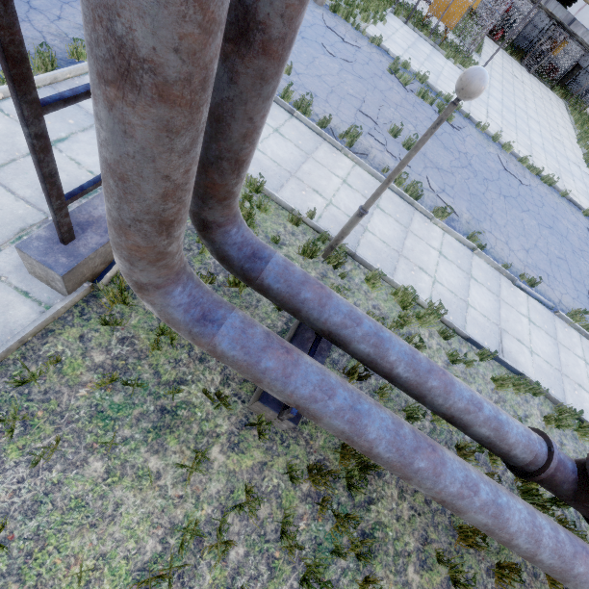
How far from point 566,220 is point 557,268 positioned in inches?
166

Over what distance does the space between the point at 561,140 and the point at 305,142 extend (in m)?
21.0

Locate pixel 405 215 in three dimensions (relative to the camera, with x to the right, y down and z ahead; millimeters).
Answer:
(2847, -2029, 7948)

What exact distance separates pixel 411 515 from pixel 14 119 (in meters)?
8.21

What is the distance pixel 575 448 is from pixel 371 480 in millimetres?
5264

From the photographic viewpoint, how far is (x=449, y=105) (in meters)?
3.59

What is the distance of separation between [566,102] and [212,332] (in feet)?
124

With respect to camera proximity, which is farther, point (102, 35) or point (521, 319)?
point (521, 319)

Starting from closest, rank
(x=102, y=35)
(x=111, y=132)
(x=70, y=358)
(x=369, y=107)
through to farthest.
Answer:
(x=102, y=35), (x=111, y=132), (x=70, y=358), (x=369, y=107)

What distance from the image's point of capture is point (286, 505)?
3669 mm

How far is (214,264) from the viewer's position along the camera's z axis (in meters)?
4.91

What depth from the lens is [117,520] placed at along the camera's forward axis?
304cm

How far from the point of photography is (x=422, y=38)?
17185mm

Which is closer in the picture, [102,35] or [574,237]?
[102,35]

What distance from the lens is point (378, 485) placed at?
430 cm

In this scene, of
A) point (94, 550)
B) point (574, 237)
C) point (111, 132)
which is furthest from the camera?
point (574, 237)

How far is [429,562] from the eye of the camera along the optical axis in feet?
13.4

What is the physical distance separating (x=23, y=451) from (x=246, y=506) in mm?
2367

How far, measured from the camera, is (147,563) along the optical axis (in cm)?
298

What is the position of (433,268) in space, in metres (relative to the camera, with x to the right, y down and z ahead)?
(3.30, -0.62, 7.35)

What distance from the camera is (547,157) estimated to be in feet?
53.6

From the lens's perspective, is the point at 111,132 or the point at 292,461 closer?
the point at 111,132

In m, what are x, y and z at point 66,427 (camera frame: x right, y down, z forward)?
(-2.40, 1.41, 3.22)
